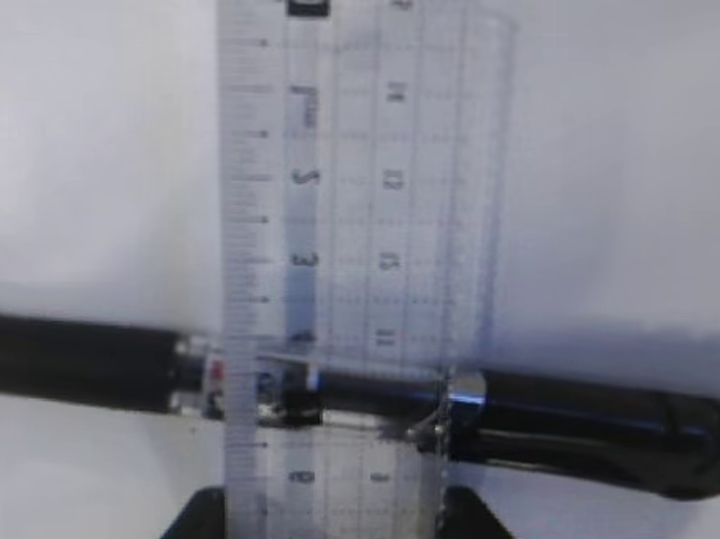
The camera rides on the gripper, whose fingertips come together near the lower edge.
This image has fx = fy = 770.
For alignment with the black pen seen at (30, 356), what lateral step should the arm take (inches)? left: 1.5 in
